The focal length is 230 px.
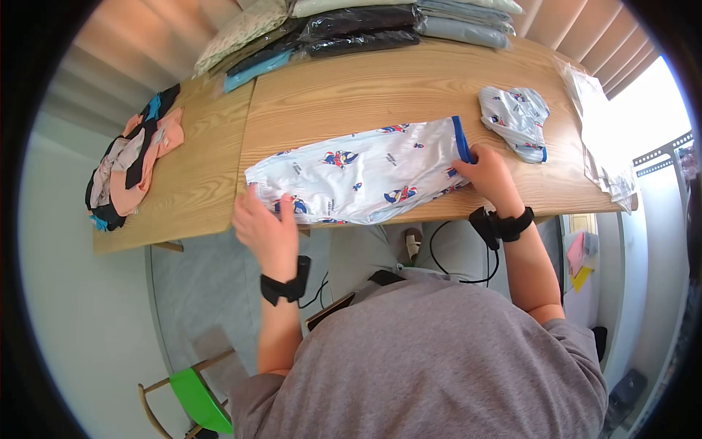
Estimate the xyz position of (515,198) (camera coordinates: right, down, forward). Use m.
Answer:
(0.225, -0.032, 0.247)

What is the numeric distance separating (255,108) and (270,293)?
15.51 inches

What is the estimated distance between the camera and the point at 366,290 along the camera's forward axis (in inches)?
18.13

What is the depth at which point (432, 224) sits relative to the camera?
60.2cm

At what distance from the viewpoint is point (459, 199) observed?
0.34 metres

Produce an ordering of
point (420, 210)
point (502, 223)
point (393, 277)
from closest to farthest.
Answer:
1. point (502, 223)
2. point (420, 210)
3. point (393, 277)

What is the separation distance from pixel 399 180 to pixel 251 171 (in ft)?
0.82

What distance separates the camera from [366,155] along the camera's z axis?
0.37 metres

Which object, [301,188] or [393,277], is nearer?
[301,188]

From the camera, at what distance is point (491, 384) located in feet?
0.38

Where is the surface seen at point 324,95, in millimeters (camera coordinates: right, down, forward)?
(-55, -251, 406)

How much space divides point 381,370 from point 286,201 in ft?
0.88

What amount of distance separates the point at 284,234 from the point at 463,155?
302mm

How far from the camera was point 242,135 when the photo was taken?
432mm

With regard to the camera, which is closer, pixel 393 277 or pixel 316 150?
pixel 316 150

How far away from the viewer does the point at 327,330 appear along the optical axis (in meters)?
0.22

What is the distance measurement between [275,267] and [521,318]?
32.0 cm

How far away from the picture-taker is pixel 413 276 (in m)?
0.42

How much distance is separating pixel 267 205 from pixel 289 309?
0.552 ft

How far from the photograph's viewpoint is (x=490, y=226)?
0.29 m

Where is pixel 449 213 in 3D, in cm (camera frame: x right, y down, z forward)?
(16.3, -1.1, 34.9)

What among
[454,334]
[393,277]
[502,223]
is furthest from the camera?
[393,277]
